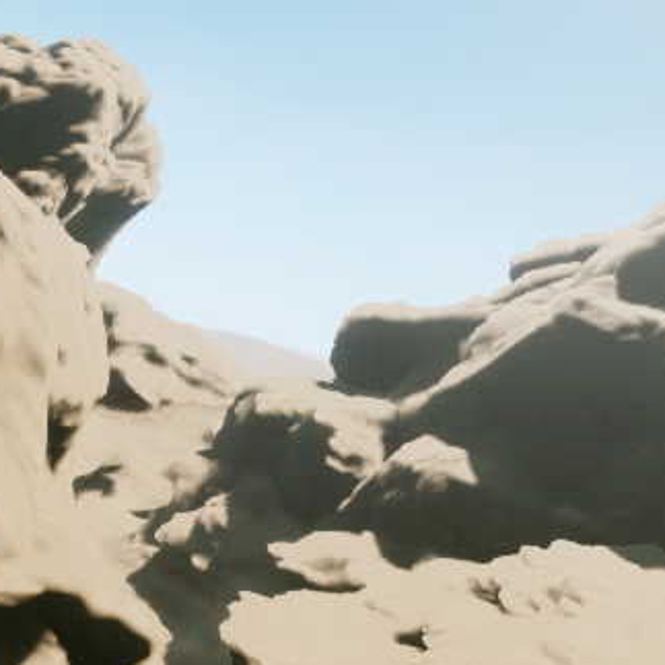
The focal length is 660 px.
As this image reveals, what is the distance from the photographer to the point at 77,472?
72651 millimetres

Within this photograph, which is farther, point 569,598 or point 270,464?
point 270,464

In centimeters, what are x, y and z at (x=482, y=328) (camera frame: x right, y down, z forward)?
(1561, -110, 7803)

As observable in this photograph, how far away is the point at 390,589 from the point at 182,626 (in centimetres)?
2227

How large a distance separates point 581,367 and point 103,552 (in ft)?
159

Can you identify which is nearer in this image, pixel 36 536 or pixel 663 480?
pixel 36 536

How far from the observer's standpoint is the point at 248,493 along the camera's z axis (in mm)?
69718

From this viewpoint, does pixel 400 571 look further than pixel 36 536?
Yes

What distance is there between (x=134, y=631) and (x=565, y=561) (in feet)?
106

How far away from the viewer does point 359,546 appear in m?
56.0

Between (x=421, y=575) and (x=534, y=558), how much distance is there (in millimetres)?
7872

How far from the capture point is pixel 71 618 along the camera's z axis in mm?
22856

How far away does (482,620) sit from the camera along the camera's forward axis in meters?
42.2

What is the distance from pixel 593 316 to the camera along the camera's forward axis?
67.7 metres

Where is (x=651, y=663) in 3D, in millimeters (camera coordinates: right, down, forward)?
(15018, 15852, 39601)

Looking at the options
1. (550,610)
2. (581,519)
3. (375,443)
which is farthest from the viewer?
(375,443)

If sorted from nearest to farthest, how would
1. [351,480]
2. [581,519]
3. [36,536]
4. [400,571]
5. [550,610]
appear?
[36,536] < [550,610] < [400,571] < [581,519] < [351,480]

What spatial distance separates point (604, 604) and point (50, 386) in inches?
1299

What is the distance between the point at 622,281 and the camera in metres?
72.6

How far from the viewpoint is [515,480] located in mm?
61579

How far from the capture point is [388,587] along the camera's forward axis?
1850 inches

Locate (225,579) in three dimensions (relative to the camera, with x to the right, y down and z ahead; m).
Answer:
(-9.64, 20.41, 58.77)

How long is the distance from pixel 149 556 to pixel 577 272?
5795 centimetres
